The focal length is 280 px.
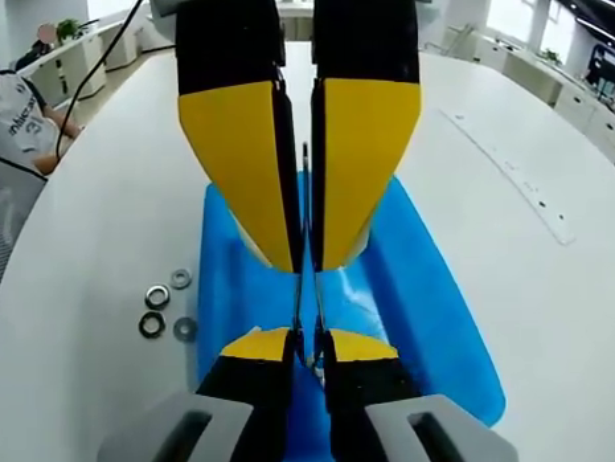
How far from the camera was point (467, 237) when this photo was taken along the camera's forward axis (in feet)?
0.705

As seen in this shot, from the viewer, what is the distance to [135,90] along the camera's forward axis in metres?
0.409

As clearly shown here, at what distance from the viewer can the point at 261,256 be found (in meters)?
0.073

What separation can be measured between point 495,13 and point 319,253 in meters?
5.182

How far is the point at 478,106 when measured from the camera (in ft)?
1.410

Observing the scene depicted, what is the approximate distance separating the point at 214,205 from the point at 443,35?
4.184m

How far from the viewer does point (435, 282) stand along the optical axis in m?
0.133

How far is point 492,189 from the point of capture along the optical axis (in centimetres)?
26.1

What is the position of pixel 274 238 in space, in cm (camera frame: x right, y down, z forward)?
(-0.8, 0.2, 6.7)

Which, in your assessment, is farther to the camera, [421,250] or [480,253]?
[480,253]

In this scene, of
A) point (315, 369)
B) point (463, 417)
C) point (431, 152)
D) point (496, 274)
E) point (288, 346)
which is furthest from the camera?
point (431, 152)

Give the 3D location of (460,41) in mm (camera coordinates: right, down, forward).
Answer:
(1164, -1395, 1513)

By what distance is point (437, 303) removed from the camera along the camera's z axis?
5.17 inches

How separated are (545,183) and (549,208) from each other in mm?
63

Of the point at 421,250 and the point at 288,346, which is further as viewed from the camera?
the point at 421,250

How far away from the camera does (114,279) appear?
17.0 centimetres

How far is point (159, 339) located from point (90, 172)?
227 millimetres

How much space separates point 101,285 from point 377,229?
209 mm

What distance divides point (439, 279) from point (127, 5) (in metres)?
5.028

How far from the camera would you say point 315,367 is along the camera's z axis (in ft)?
0.460

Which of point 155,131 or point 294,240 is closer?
point 294,240

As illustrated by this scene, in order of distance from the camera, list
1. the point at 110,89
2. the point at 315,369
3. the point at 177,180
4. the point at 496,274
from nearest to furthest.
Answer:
the point at 315,369
the point at 496,274
the point at 177,180
the point at 110,89

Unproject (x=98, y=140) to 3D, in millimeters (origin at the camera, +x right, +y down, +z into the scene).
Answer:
(-289, -115, 291)
